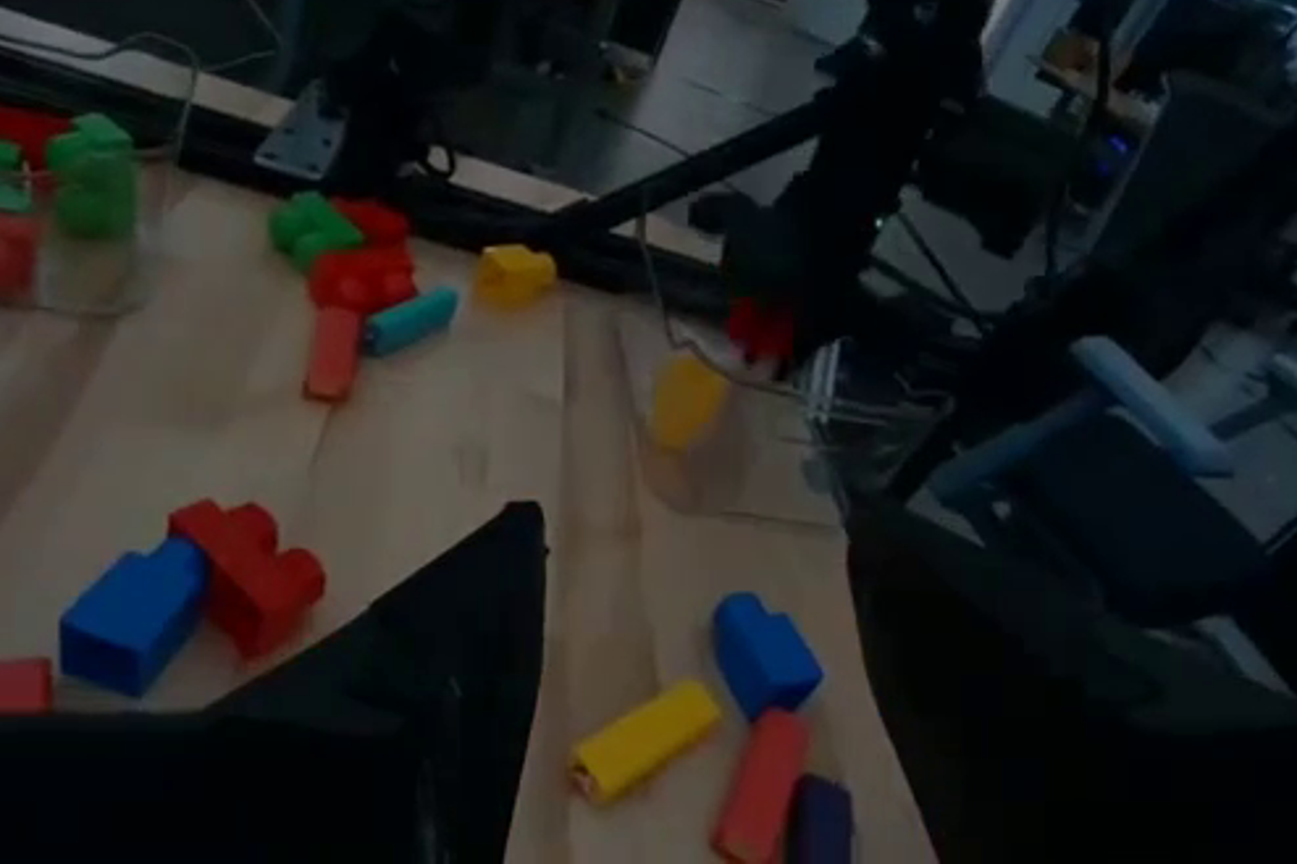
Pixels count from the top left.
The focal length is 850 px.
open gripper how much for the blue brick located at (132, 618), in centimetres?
approximately 4.0 cm
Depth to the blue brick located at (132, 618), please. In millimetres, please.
approximately 309 mm
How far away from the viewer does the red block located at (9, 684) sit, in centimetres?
approximately 29.3 cm
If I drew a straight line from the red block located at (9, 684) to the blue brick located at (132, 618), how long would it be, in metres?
approximately 0.042 m
